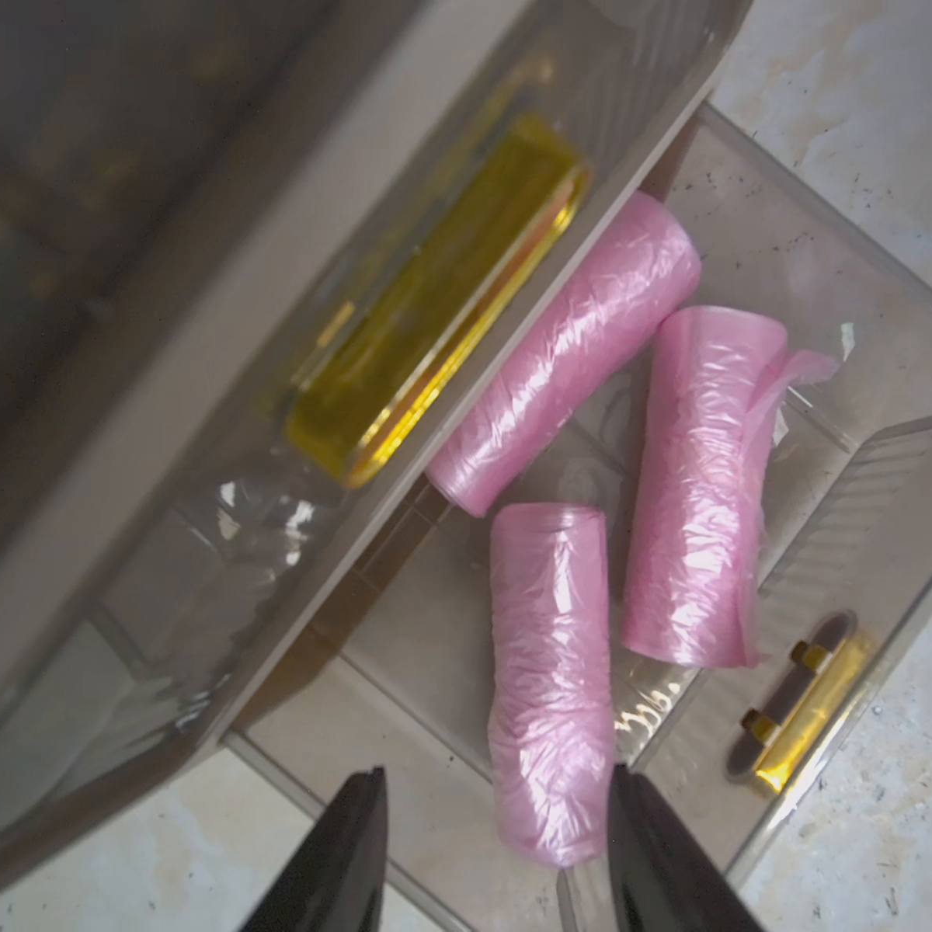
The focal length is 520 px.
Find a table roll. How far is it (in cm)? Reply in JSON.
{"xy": [549, 551], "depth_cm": 14.3}
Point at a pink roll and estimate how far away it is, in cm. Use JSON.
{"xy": [631, 283], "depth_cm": 14.8}
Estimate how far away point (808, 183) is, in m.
0.196
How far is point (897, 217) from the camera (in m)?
0.194
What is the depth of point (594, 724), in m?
0.140
